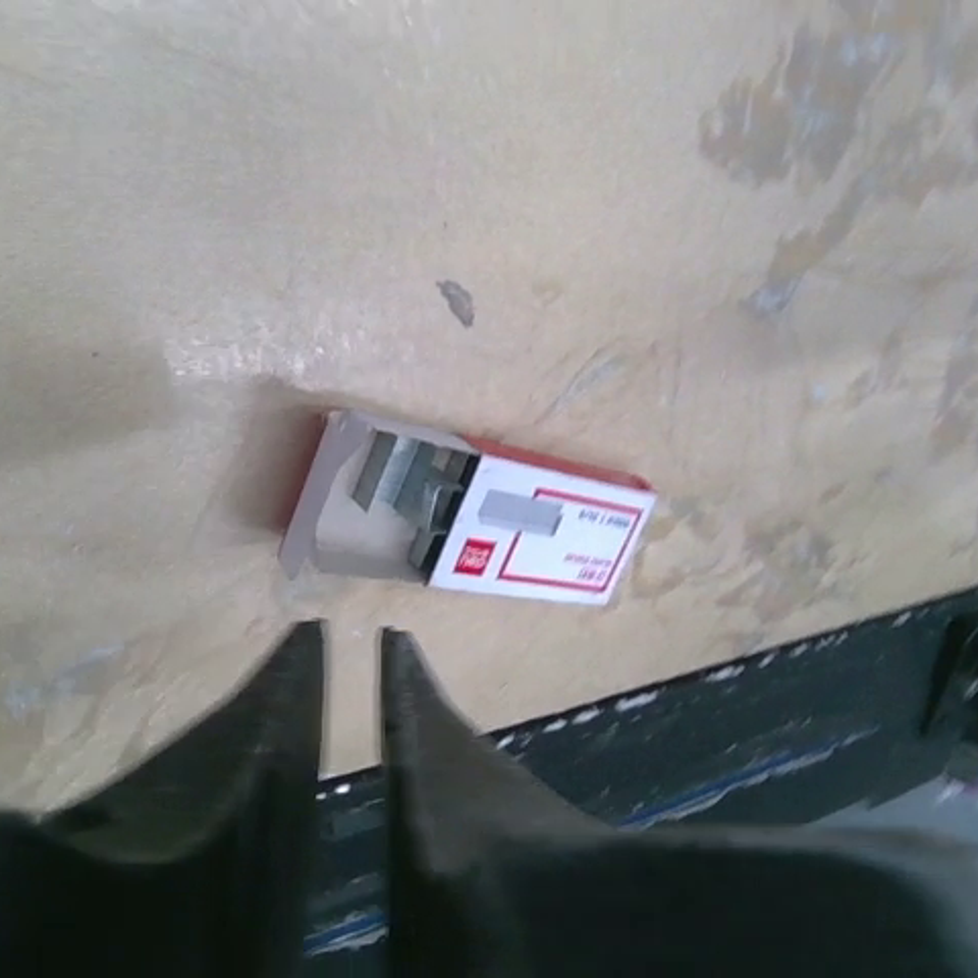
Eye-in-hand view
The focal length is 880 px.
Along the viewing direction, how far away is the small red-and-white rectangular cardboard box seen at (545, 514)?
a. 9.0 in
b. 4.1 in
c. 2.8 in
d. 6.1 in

a.

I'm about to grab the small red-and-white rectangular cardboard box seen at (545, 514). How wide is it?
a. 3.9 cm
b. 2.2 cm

a.

